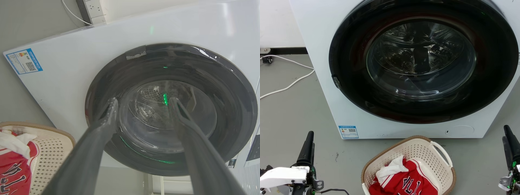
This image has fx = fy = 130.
Check: point <83, 90> nearer than 1000 millimeters to camera? (Y/N)
Y

Looking at this photo, what's the depth of point <95, 62> in mm? A rough figure will do.
377 millimeters

I need to know: is point <173, 146> nearer the camera than point <88, 52> is? (Y/N)
N

Who's farther from the camera here, point <4, 155> or point <29, 117>?
Point <29, 117>

camera to point <76, 84> distance pls
Report lengths in mm. A rough figure will do.
440 millimeters

